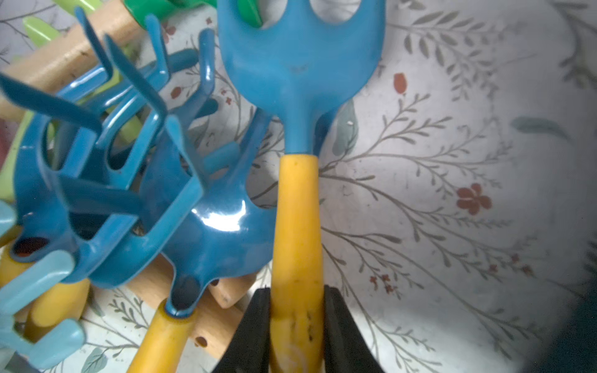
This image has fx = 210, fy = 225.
Does the surface at (x=455, y=25) lie beyond 0.2 m of the camera? Format: JSON
=> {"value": false}
How much is the distance from the surface at (x=329, y=152) to the surface at (x=455, y=25)? In meters, please. A rough figure will do. Format: JSON
=> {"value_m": 0.08}
what is distance of the surface at (x=329, y=152) to the camera
In meters, please. A rough figure will do. Format: JSON
=> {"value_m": 0.11}
